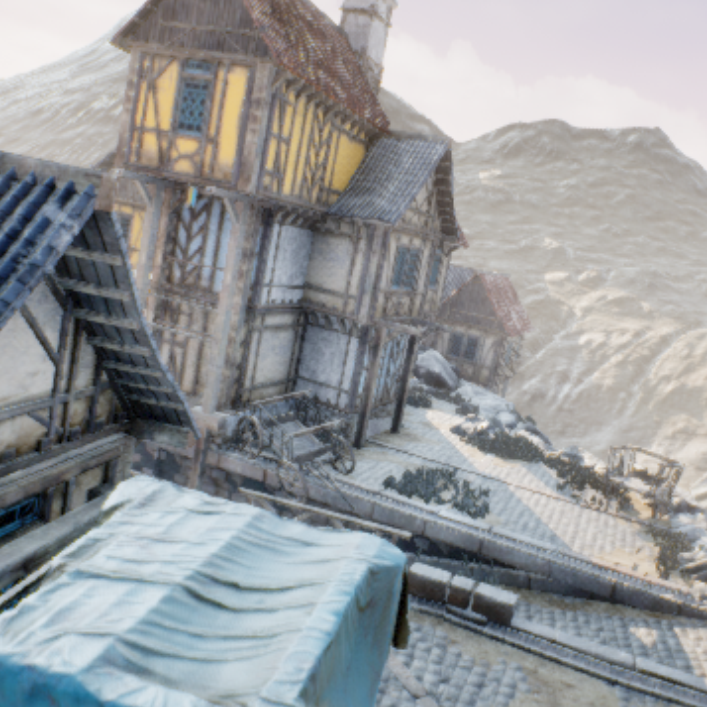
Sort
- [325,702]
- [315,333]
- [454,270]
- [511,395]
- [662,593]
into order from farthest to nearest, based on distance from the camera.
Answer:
1. [511,395]
2. [454,270]
3. [315,333]
4. [662,593]
5. [325,702]

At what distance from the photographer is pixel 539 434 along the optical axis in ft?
84.0

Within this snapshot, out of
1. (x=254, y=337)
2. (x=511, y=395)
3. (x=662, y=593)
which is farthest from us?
(x=511, y=395)

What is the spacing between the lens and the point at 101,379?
7.96m

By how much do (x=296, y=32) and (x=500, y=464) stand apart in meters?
14.4

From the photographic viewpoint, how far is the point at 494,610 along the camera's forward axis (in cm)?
1139

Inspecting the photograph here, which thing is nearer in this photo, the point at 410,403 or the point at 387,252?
the point at 387,252

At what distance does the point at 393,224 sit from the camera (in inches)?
707

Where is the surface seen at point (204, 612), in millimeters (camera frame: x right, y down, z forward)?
(-1198, 2179, 5695)

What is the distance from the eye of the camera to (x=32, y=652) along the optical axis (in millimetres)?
4840

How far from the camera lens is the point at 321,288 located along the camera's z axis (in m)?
19.7

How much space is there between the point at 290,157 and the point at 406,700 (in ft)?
41.6

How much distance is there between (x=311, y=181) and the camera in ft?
58.5

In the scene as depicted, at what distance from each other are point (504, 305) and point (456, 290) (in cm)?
291

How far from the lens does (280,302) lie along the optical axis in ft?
62.7

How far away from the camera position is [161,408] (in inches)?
333

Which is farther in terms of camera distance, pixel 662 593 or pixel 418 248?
pixel 418 248

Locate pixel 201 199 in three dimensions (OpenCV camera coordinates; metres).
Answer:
(-4.11, -4.37, 18.50)

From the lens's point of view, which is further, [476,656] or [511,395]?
[511,395]

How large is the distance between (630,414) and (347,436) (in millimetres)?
43625

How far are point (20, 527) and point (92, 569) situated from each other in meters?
1.42

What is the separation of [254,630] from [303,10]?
17.7m

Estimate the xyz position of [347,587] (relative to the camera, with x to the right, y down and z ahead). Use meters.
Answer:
(-0.01, 2.19, 6.13)
